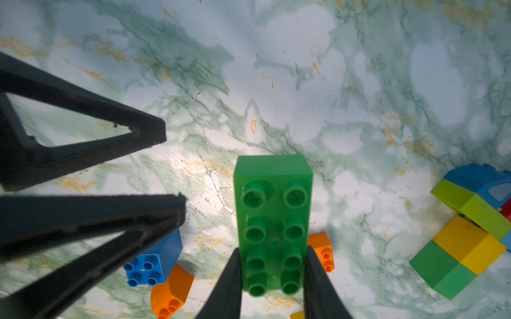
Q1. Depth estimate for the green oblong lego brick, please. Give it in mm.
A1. Roughly 76 mm.

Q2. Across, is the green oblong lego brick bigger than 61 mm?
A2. No.

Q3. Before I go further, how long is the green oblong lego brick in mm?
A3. Roughly 63 mm.

